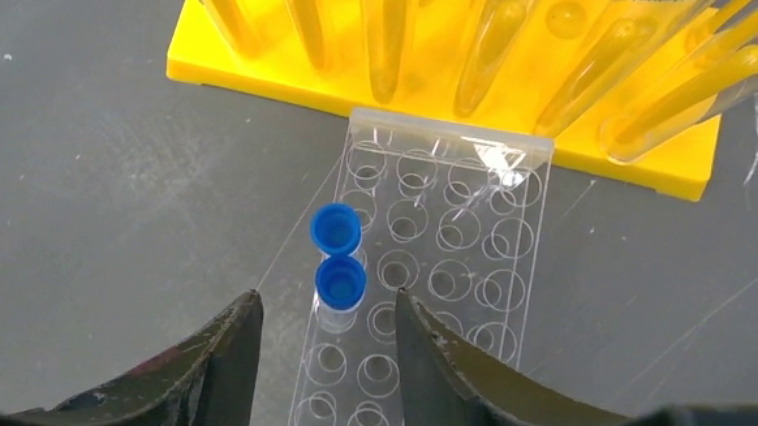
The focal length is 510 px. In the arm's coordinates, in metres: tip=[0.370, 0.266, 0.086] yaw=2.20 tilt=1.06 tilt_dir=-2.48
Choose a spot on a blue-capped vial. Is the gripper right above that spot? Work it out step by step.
Blue-capped vial: at (339, 276)
Spot straight below the gripper: (328, 305)
Gap right in the image ≈ 0.004 m
Gap up in the image ≈ 0.006 m
Image right, in the arm's axes = (cos(yaw), sin(yaw)) = (cos(2.20), sin(2.20)) = (-0.589, 0.808)
Image up, in the arm's axes = (-sin(yaw), cos(yaw)) = (-0.808, -0.589)
Move = gap right × image right + gap up × image up = 0.004 × (-0.589, 0.808) + 0.006 × (-0.808, -0.589) = (-0.007, 0.000) m
Target = tip + move = (0.370, 0.266) + (-0.007, 0.000) = (0.363, 0.266) m
Length of the move = √((-0.007)² + 0.000²) = 0.007 m
Lined up (within 0.02 m)? 0.007 < 0.02, so yes
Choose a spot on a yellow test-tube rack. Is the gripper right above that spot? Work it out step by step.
Yellow test-tube rack: at (362, 4)
Spot straight below the gripper: (328, 305)
Gap right in the image ≈ 0.011 m
Gap up in the image ≈ 0.095 m
Image right, in the arm's axes = (cos(yaw), sin(yaw)) = (cos(2.20), sin(2.20)) = (-0.589, 0.808)
Image up, in the arm's axes = (-sin(yaw), cos(yaw)) = (-0.808, -0.589)
Move = gap right × image right + gap up × image up = 0.011 × (-0.589, 0.808) + 0.095 × (-0.808, -0.589) = (-0.083, -0.047) m
Target = tip + move = (0.370, 0.266) + (-0.083, -0.047) = (0.287, 0.219) m
Length of the move = √((-0.083)² + (-0.047)²) = 0.095 m
Lined up (within 0.02 m)? 0.095 ≥ 0.02, so no
